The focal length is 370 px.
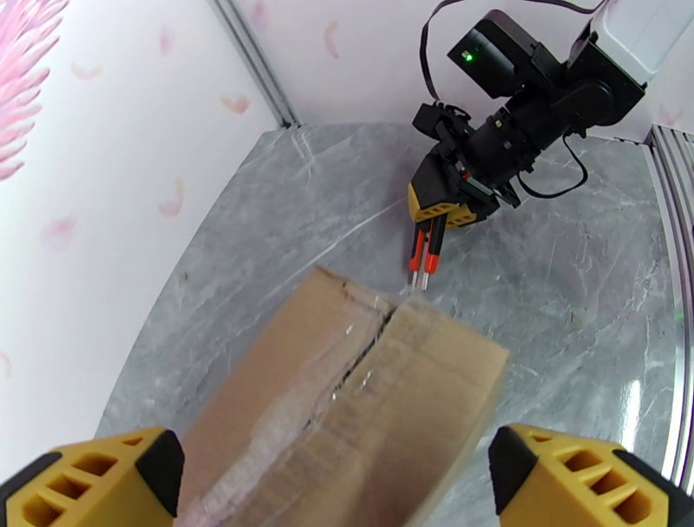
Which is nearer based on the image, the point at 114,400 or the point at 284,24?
the point at 114,400

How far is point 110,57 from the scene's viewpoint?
37.6 centimetres

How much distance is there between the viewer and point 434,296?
372 mm

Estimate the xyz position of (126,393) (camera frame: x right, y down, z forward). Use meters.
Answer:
(-0.313, 0.179, 0.443)

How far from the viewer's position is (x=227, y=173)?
634 mm

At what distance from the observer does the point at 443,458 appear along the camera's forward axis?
0.453 feet

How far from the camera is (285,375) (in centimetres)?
18.9

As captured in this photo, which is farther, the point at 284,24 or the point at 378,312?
the point at 284,24

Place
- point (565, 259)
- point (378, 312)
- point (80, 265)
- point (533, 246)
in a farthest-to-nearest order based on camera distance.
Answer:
point (80, 265), point (533, 246), point (565, 259), point (378, 312)

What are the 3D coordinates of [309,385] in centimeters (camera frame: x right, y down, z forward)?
(-1.5, 5.8, 18.0)

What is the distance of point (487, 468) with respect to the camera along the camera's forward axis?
260 mm

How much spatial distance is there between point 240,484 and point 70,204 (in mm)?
434

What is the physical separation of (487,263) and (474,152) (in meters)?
0.124

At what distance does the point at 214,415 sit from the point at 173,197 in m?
0.446

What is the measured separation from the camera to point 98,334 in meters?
0.439

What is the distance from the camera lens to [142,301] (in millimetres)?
508

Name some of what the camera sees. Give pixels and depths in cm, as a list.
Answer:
- grey bench (564, 303): 31.1 cm
- orange-handled cutter (425, 251): 37.3 cm
- cardboard box (364, 390): 16.7 cm

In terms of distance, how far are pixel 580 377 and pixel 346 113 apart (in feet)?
1.981
